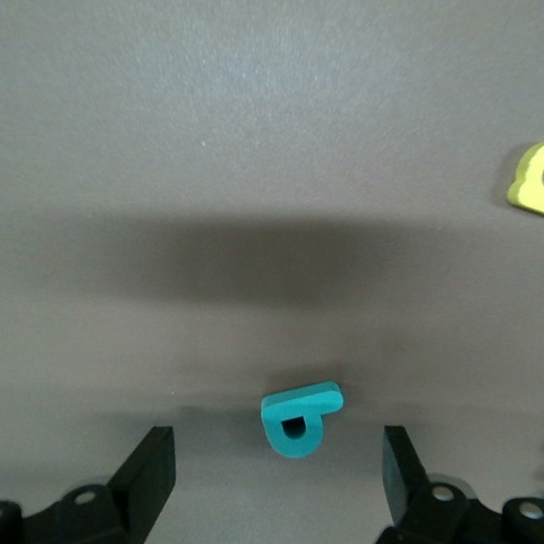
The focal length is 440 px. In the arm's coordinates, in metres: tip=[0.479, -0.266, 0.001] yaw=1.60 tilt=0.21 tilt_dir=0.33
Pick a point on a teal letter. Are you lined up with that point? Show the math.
Teal letter: at (302, 419)
Spot straight below the gripper: (278, 442)
Error right in the picture ≈ 0.009 m
Error up in the picture ≈ 0.005 m
Picture right, in the arm's axes = (cos(yaw), sin(yaw)) = (cos(1.60), sin(1.60)) = (-0.029, 1.000)
Picture up, in the arm's axes = (-sin(yaw), cos(yaw)) = (-1.000, -0.029)
Move = error right × picture right + error up × picture up = 0.009 × (-0.029, 1.000) + 0.005 × (-1.000, -0.029) = (-0.005, 0.009) m
Goal = tip + move = (0.479, -0.266) + (-0.005, 0.009) = (0.474, -0.257) m
Distance to move = √((-0.005)² + 0.009²) = 0.010 m
Lined up (within 0.02 m)? 0.010 < 0.02, so yes
